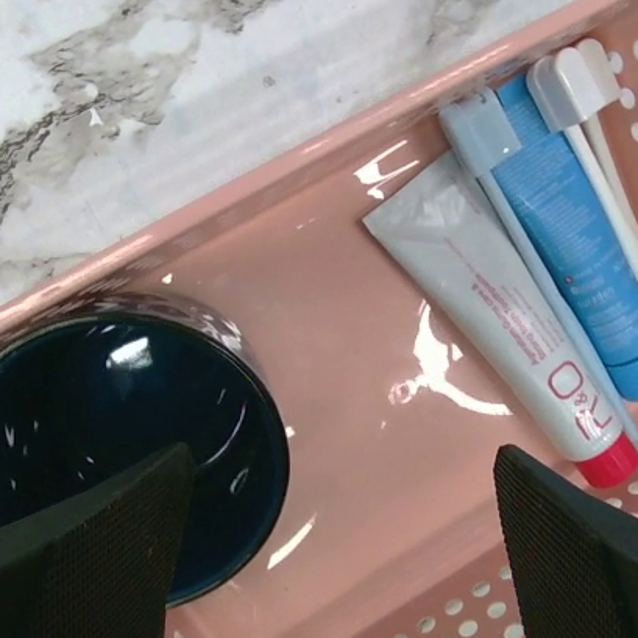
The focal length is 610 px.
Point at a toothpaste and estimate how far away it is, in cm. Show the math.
Pixel: (439, 228)
Opposite edges: (406, 186), (634, 469)
Size in the image = √((634 - 406)² + (469 - 186)²) = 363 px
Actual size ≈ 15.9 cm
Depth = focal length × actual size / size in the image = 610 × 15.9 / 363 = 26.7 cm
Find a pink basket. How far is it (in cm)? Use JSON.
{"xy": [370, 629], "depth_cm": 29.2}
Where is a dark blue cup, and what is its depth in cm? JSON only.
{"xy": [141, 373], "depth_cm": 24.1}
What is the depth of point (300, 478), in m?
0.269
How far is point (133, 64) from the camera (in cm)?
22.2
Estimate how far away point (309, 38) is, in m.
0.234
